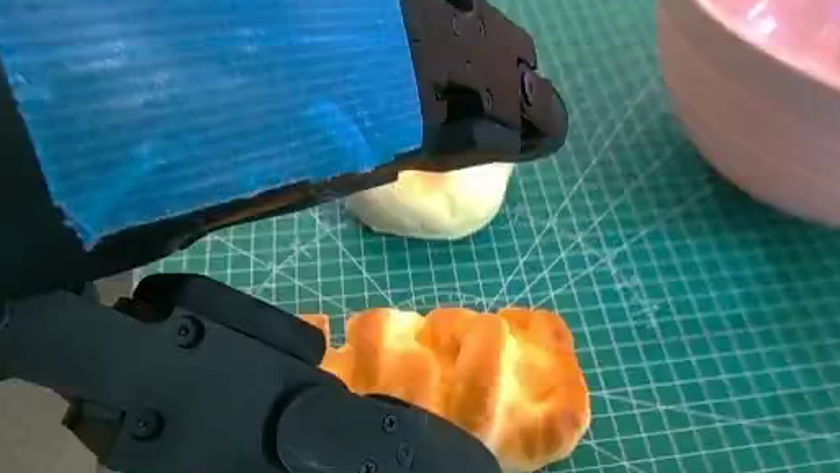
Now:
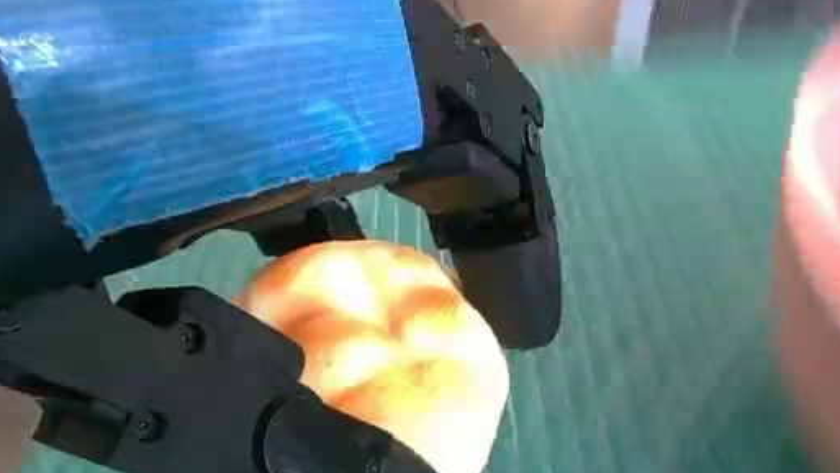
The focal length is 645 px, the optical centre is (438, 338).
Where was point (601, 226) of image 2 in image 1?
[545, 35]
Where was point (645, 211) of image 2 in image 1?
[577, 25]
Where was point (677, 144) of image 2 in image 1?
out of view
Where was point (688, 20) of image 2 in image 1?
out of view
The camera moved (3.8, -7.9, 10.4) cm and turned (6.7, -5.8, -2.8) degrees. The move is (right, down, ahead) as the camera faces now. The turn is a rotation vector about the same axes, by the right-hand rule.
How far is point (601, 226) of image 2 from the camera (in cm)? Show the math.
Match in image 1: (545, 35)
Lens distortion: small
Corrected for the turn = (545, 35) rotated by (-6.7, 5.8, 2.8) degrees = (620, 124)
Parallax in y = 124 − 226 = -102 px
Pixels from centre = 124 − 338 = -214 px
Depth = (focal length × move down − pixels from centre × move ahead) / parallax = (645 × (-7.9) − (-214) × 10.4) / (-102) = (-5095.5 − (-2225.6)) / (-102) = -2869.9 / (-102) = 28.1 cm
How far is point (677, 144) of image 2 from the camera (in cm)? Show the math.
Match in image 1: out of view, so can't triangulate
Estimated depth ≈ 30.9 cm
